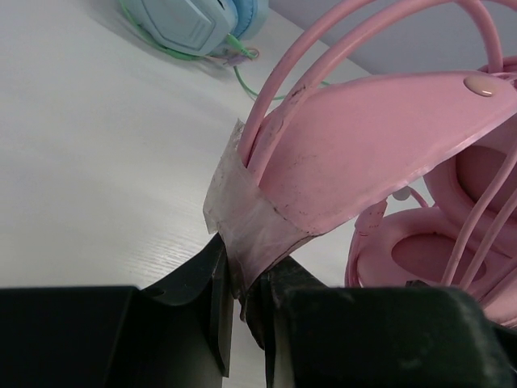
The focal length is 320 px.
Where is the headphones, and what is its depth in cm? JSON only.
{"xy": [195, 28], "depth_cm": 33.9}
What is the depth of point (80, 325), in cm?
3.2
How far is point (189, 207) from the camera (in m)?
0.305
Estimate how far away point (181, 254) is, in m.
0.281
